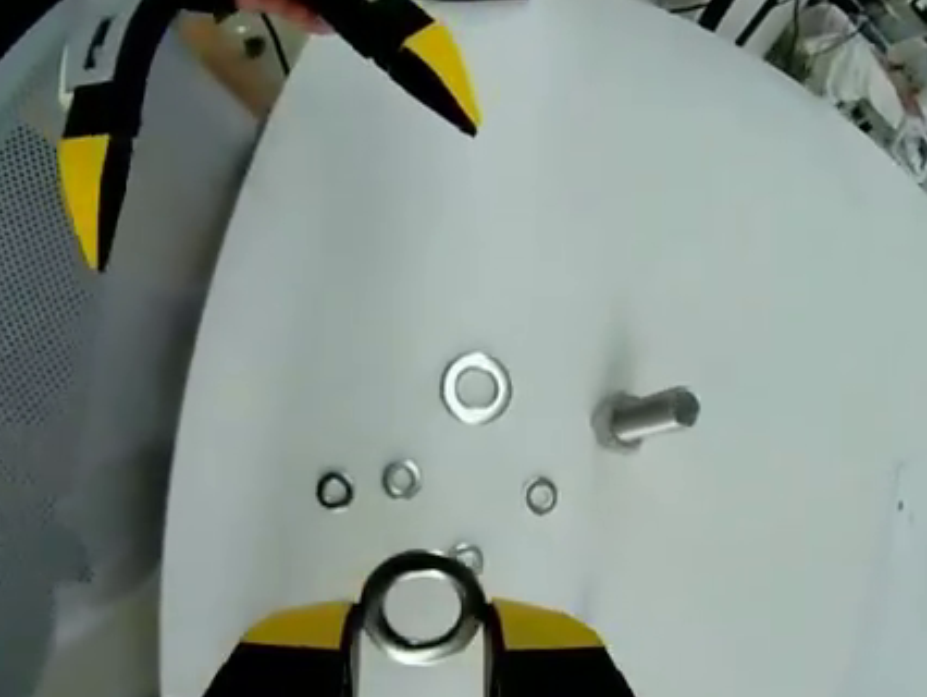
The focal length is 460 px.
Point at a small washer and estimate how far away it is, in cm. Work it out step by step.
Pixel: (477, 390)
Edges: (452, 364), (501, 413)
Size in the image = √((501 − 452)² + (413 − 364)²) = 69 px
Real size ≈ 3.6 cm
Depth = focal length × real size ÷ size in the image = 460 × 3.6 ÷ 69 = 24.0 cm
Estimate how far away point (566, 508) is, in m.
0.226
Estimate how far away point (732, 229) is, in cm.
25.4
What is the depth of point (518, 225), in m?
0.248
